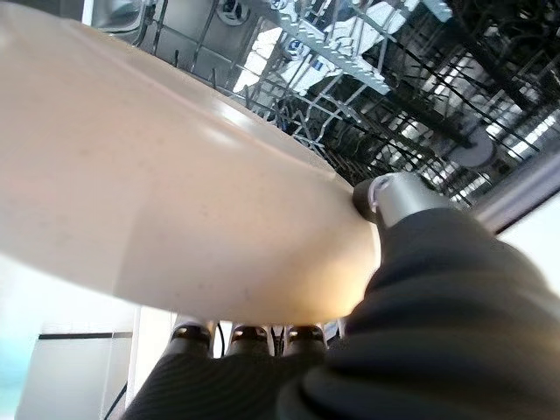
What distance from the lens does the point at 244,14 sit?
0.268 m

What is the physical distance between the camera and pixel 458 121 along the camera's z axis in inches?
16.92

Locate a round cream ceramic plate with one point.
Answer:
(166, 202)

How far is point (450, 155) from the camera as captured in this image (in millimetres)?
445
